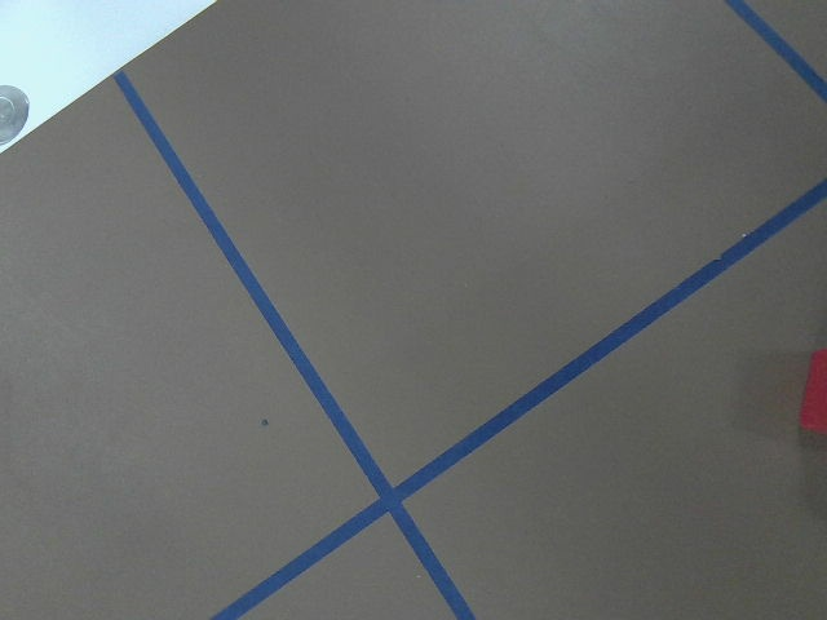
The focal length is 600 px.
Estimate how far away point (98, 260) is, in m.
0.457
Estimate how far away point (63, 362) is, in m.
0.445
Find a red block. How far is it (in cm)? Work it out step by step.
Pixel: (814, 410)
Endpoints: (813, 354), (813, 430)
Size in the image = 430 - 354 = 76 px
Real size ~ 4.8 cm
Depth = focal length * real size / size in the image = 600 * 4.8 / 76 = 37.9 cm
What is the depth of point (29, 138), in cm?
48.3
